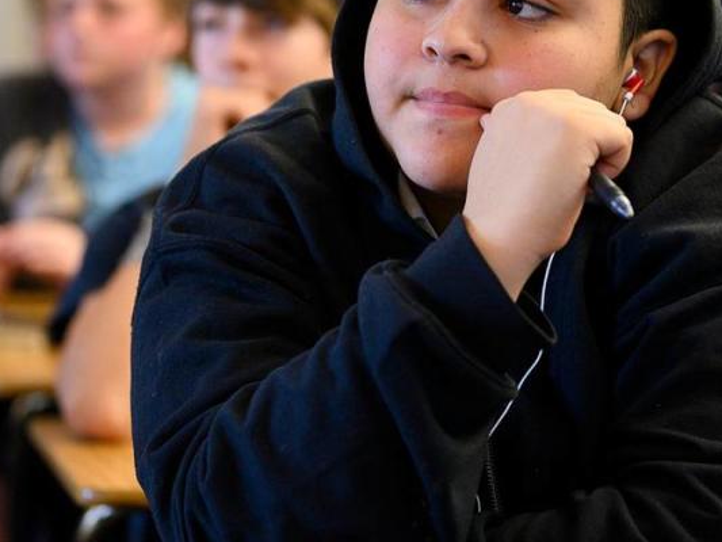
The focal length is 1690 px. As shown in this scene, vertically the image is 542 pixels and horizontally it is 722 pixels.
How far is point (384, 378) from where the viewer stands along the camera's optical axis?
3.52ft

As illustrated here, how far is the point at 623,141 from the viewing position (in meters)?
1.14

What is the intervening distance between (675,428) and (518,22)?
31 cm

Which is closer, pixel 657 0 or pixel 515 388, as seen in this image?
pixel 515 388

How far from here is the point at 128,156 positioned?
353 cm

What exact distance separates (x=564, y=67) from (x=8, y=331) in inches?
73.6

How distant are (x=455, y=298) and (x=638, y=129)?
0.33 m

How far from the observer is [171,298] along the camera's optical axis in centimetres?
127

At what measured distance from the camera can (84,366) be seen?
2.10m

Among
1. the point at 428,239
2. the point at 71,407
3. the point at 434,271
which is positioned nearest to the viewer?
the point at 434,271

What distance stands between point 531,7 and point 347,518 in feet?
1.29

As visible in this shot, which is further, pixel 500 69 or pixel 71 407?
pixel 71 407

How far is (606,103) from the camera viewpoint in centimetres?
129

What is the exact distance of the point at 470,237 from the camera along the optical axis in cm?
109

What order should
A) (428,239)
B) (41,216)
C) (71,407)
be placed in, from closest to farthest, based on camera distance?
(428,239) → (71,407) → (41,216)

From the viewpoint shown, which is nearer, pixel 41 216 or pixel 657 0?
pixel 657 0

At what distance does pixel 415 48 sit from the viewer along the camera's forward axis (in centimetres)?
124

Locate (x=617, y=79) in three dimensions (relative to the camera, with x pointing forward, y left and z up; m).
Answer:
(1.29, -0.20, 0.15)

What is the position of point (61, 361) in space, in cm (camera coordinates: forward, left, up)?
(219, 39, -12)

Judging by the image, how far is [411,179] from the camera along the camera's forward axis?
126 centimetres

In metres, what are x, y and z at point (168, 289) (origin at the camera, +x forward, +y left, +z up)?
(1.28, 0.15, -0.01)

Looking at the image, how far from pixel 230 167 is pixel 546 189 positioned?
1.05 ft

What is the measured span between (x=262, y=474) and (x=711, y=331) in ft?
1.09
